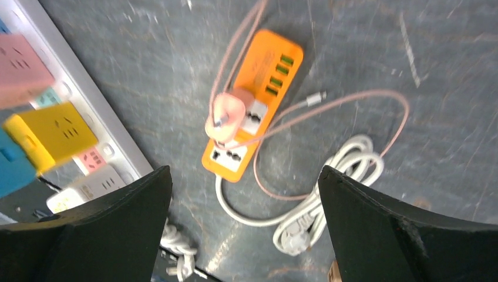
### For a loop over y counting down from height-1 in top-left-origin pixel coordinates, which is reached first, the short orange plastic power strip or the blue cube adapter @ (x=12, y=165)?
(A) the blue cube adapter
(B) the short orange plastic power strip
A

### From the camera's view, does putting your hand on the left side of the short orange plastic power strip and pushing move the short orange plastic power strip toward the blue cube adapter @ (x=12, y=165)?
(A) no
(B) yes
A

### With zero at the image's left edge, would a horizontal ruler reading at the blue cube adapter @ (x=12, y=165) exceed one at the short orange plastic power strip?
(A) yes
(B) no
B

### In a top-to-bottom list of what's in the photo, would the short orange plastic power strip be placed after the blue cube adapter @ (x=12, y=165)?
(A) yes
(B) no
B

